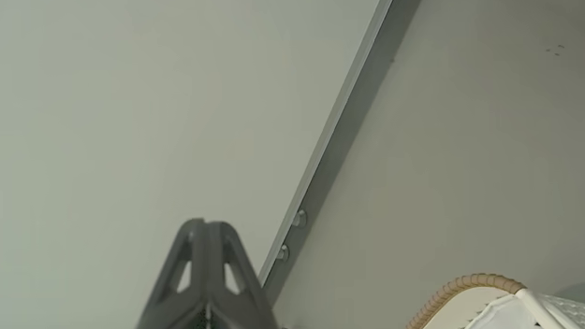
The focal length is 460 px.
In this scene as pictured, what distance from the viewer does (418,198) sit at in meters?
0.701

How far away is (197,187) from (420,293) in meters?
0.376

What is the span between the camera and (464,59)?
681mm

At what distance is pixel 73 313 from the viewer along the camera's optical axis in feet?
2.668

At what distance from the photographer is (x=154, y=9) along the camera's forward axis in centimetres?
61.9

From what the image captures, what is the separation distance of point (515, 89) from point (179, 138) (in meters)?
0.451

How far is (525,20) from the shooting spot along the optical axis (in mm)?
610

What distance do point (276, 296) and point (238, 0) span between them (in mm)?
617

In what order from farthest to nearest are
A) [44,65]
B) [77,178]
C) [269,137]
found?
[269,137] > [77,178] > [44,65]

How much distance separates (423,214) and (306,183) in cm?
22.5

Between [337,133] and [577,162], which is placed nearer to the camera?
[577,162]

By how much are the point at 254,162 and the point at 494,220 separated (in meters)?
0.363

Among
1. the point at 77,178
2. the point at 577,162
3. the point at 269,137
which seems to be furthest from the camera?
the point at 269,137

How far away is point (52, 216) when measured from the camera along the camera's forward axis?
0.703 meters

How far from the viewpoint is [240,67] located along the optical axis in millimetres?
702

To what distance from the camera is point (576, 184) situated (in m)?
0.523

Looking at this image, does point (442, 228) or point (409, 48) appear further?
point (409, 48)

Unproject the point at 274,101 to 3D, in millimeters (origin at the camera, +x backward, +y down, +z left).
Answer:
(-749, -99, 30)

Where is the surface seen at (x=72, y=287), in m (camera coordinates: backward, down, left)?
(-0.782, 0.230, 0.405)

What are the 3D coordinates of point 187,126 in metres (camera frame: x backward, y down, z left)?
(-0.716, -0.060, 0.164)

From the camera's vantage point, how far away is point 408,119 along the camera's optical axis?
749 millimetres

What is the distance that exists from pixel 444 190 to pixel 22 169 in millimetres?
614
